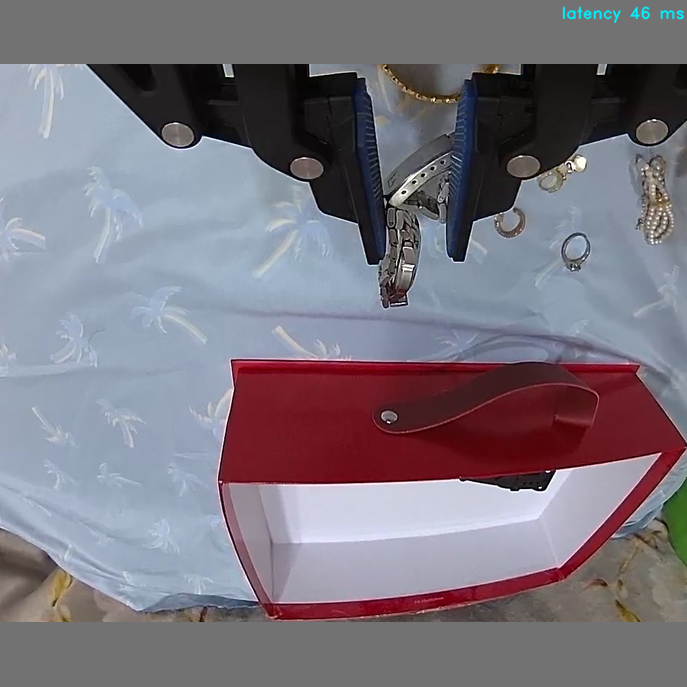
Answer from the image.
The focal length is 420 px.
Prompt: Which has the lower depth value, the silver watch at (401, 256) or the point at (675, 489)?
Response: the silver watch at (401, 256)

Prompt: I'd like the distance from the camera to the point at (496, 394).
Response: approximately 8.9 inches

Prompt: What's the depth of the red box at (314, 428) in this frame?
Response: approximately 9.3 inches

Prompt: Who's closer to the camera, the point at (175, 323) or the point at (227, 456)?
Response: the point at (227, 456)

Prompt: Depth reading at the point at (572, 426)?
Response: approximately 9.6 inches

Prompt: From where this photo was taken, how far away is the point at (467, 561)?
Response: approximately 15.8 inches

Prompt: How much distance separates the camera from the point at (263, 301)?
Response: approximately 9.6 inches

